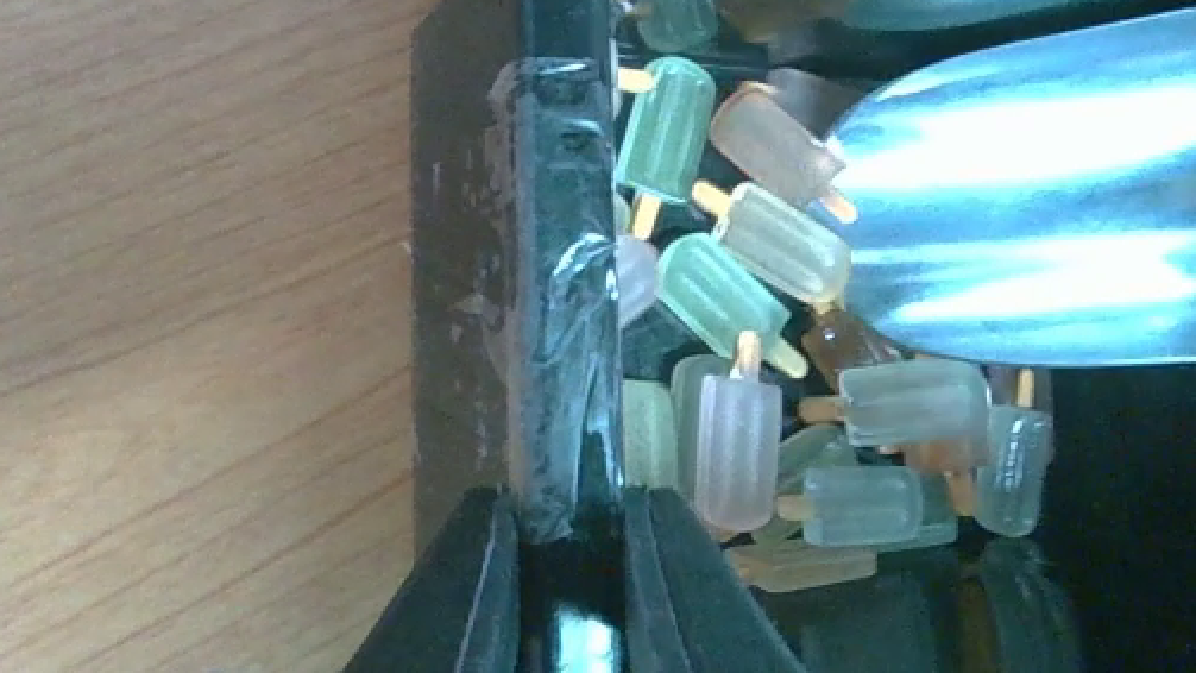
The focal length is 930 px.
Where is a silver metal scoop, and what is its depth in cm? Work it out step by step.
Location: (1113, 193)
Opposite edges: (1084, 31), (1103, 363)
Size in the image = √((1103 - 1084)² + (363 - 31)²) = 333 px
True size ≈ 5.7 cm
Depth = focal length × true size / size in the image = 930 × 5.7 / 333 = 15.9 cm
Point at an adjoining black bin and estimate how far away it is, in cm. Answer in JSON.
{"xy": [1113, 645], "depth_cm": 15.0}
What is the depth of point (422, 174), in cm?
12.4
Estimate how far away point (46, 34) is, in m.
0.159
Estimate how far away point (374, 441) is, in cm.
16.9
